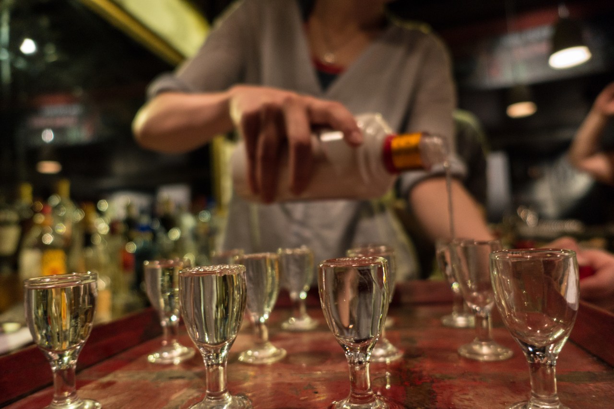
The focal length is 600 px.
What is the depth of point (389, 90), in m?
0.686
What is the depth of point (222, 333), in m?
0.356
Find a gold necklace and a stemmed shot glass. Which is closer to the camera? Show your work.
Gold necklace: pixel (329, 45), depth: about 72.6 cm
Stemmed shot glass: pixel (537, 311), depth: about 33.4 cm
Depths: 33.4 < 72.6
Answer: stemmed shot glass
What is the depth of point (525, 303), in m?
0.335
